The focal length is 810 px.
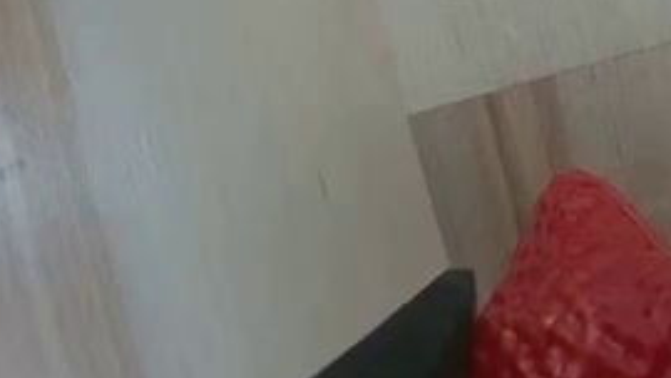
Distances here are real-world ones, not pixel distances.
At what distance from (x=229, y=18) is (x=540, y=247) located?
6.2cm

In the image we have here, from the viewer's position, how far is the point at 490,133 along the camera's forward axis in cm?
12.0

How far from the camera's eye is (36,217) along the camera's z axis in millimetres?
146

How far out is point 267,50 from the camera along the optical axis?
129mm

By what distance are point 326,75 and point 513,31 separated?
0.096 feet

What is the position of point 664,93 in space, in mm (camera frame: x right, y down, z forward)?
(49, -14, 113)

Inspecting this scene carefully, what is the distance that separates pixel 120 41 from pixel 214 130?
2.1cm

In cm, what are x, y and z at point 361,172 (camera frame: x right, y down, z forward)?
(0.4, -0.3, 12.7)

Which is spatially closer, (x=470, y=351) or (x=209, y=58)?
(x=470, y=351)

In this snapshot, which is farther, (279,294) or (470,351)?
(279,294)

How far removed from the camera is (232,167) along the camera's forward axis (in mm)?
133

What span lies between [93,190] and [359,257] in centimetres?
4.5

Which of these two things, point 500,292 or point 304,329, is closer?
point 500,292

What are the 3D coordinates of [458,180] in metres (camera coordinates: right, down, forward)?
(0.019, -0.001, 0.122)

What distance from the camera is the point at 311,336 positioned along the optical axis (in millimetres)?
132

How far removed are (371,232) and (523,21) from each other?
4.0cm

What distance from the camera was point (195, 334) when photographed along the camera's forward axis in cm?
13.9

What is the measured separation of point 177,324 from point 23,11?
0.056m

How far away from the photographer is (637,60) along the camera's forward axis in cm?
11.3

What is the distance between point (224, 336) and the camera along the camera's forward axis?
0.137 m

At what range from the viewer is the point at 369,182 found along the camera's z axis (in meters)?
0.127
